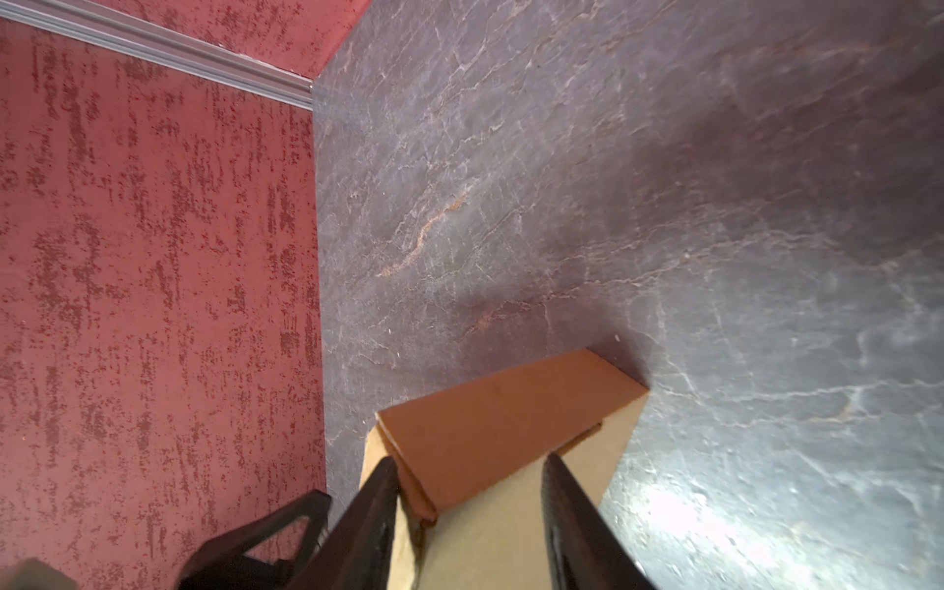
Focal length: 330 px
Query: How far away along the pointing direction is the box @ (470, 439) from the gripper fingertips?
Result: 1.8 centimeters.
